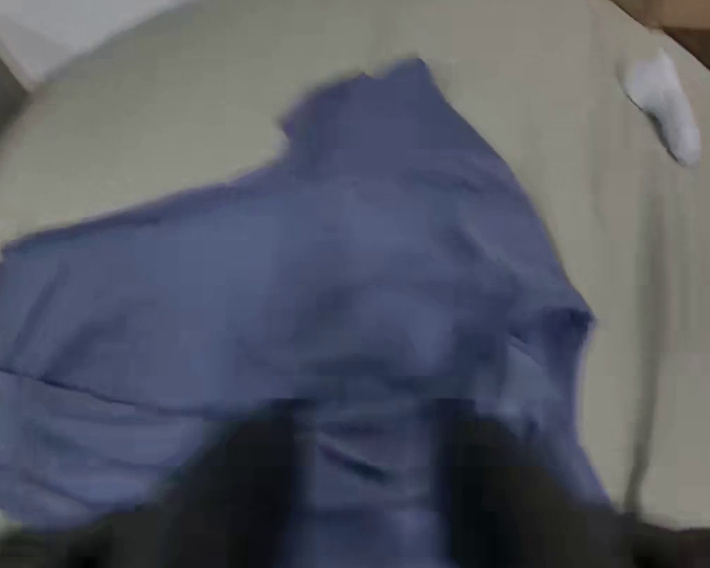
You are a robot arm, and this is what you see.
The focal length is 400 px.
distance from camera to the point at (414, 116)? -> 351mm
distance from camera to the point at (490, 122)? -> 340mm
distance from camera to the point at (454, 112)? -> 350mm
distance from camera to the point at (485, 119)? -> 343mm
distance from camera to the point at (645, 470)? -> 183mm
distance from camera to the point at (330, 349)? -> 260mm
